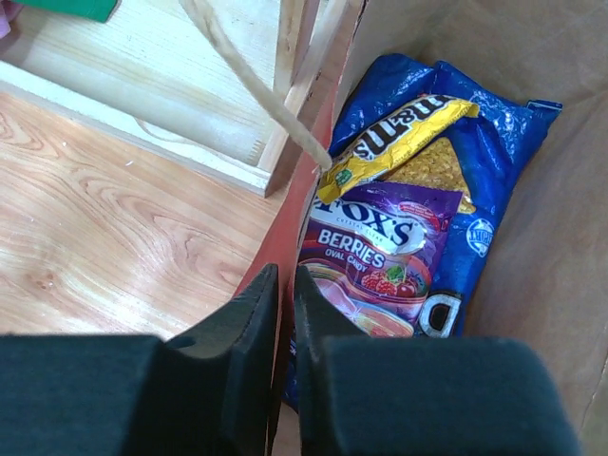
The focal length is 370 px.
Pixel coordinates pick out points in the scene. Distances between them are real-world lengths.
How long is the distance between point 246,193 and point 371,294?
174 millimetres

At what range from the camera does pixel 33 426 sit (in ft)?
0.09

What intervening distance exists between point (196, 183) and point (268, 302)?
0.932ft

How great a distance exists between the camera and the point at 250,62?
375 millimetres

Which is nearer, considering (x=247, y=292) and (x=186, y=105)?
(x=247, y=292)

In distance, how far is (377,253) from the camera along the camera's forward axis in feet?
0.87

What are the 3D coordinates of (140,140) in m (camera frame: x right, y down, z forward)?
(-0.141, -0.075, 0.321)

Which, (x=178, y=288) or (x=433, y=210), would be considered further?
(x=178, y=288)

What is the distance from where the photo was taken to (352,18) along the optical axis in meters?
0.40

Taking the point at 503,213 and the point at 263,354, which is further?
the point at 503,213

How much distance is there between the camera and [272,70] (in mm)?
376

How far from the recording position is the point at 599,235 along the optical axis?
20.2 cm

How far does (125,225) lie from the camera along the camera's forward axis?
35.5 cm

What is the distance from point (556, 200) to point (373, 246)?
124mm

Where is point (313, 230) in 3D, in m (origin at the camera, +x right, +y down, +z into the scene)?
(0.008, 0.003, 0.270)

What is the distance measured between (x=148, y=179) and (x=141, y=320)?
0.448 feet

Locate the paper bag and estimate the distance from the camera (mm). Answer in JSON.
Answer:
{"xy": [560, 275], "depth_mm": 215}

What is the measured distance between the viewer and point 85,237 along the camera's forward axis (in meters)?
0.35
